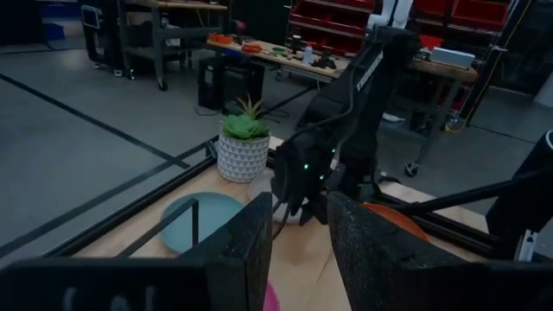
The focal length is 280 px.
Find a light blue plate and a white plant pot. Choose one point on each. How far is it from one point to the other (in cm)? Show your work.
Light blue plate: pixel (221, 206), depth ≈ 64.7 cm
White plant pot: pixel (240, 154), depth ≈ 69.9 cm
Difference across the image ≈ 12.8 cm
Depth difference = 69.9 - 64.7 = 5.2 cm
Total distance = sqrt(difference across the image^2 + depth difference^2) = sqrt(12.8^2 + 5.2^2) = 13.8 cm
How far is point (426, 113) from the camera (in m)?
2.951
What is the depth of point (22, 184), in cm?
189.1
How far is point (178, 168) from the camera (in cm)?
232.9
